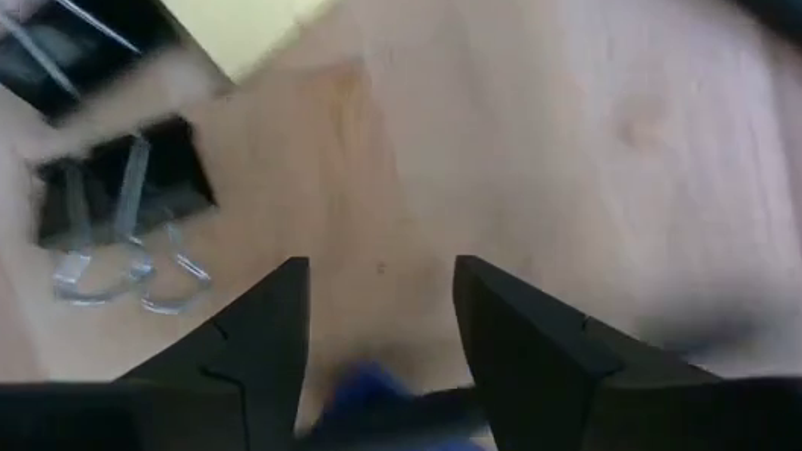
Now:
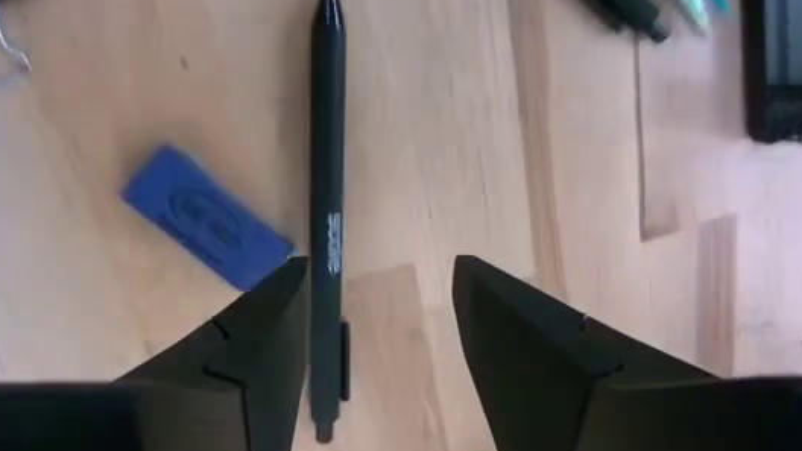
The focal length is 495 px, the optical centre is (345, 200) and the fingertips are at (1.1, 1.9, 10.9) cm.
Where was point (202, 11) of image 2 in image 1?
[400, 204]
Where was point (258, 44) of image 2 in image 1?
[465, 233]
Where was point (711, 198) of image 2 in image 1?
out of view
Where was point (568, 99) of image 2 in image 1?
out of view
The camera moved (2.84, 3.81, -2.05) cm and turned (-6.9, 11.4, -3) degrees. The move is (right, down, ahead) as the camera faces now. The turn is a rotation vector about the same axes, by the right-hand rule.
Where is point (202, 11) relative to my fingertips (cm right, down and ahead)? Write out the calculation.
Same point in image 1: (400, 204)
Lens distortion: small
Corrected for the turn = (400, 204) rotated by (6.9, -11.4, 3) degrees = (302, 144)
Shift in y = 144 − 11 = 133 px
Pixels from centre = 144 − 200 = -56 px
Depth = (focal length × move down − pixels from centre × move ahead) / shift = (495 × 3.81 − (-56) × (-2.05)) / 133 = (1885.95 − 114.8) / 133 = 1771.15 / 133 = 13.3 cm
Right of the camera = (x − centre x) × depth / focal length = (202 − 345) × 13.3 / 495 = -3.8 cm
Down from the camera = (y − centre y) × depth / focal length = (11 − 200) × 13.3 / 495 = -5.1 cm
From the fingertips = (right, down, depth) − fingertips = (-3.8, -5.1, 13.3) − (1.1, 1.9, 10.9) = (-4.9, -7.0, 2.4) cm
Is that point where the fingertips would close? no
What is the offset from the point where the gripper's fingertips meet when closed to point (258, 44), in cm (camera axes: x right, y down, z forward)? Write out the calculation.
Same point in image 1: (465, 233)
Lens distortion: small
Corrected for the turn = (465, 233) rotated by (6.9, -11.4, 3) degrees = (364, 177)
Shift in y = 177 − 44 = 133 px
Pixels from centre = 177 − 200 = -23 px
Depth = (focal length × move down − pixels from centre × move ahead) / shift = (495 × 3.81 − (-23) × (-2.05)) / 133 = (1885.95 − 47.15) / 133 = 1838.8 / 133 = 13.8 cm
Right of the camera = (x − centre x) × depth / focal length = (258 − 345) × 13.8 / 495 = -2.4 cm
Down from the camera = (y − centre y) × depth / focal length = (44 − 200) × 13.8 / 495 = -4.3 cm
From the fingertips = (right, down, depth) − fingertips = (-2.4, -4.3, 13.8) − (1.1, 1.9, 10.9) = (-3.5, -6.2, 2.9) cm
Is that point where the fingertips would close? no
